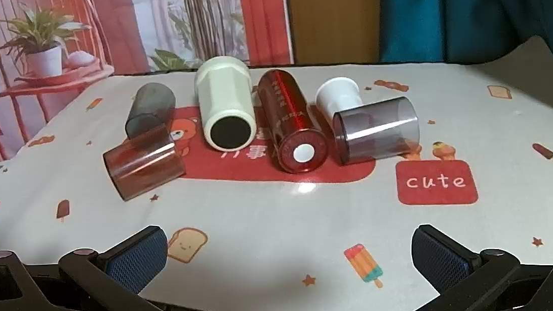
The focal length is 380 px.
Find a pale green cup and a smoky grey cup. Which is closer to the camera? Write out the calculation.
Pale green cup: at (226, 109), depth ≈ 44.5 cm
Smoky grey cup: at (150, 108), depth ≈ 49.9 cm
Comparison: 44.5 < 49.9
Closer to the camera: pale green cup
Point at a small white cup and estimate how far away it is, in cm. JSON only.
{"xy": [338, 96], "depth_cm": 46.4}
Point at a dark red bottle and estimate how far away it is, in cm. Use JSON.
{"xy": [291, 128], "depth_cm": 41.0}
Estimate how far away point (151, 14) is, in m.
0.830
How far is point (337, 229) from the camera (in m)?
0.348
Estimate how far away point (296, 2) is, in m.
0.797
